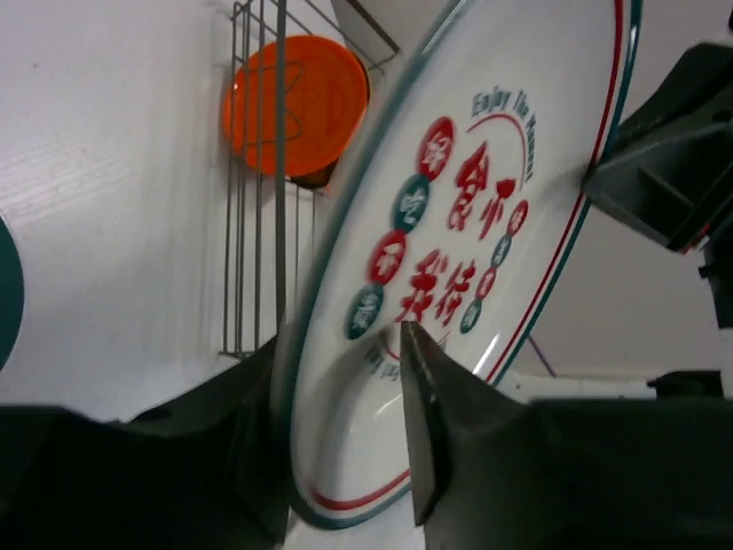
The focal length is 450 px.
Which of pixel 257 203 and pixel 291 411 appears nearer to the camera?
pixel 291 411

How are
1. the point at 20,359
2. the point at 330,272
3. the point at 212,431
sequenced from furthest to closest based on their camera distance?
the point at 20,359
the point at 330,272
the point at 212,431

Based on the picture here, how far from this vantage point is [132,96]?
1.213ft

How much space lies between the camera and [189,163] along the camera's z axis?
41.4cm

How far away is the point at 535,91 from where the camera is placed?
5.40 inches

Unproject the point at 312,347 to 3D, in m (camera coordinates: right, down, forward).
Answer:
(-0.013, 0.015, 0.100)

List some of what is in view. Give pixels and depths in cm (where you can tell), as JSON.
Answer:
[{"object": "orange plate", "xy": [296, 105], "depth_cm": 43.2}, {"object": "rack bars", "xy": [257, 175]}]

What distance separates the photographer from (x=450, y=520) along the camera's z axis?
69mm

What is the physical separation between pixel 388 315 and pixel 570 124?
107 mm

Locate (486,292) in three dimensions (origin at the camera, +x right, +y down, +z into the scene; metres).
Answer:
(0.049, 0.005, 0.189)

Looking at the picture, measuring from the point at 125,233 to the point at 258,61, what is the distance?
21.9 cm

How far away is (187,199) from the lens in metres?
0.41

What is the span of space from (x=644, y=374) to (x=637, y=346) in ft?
0.19

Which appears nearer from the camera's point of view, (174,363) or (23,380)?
(23,380)

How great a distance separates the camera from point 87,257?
0.33m

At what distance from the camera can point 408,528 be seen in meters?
0.72

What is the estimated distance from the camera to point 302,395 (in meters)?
0.10

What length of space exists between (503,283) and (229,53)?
1.360 ft
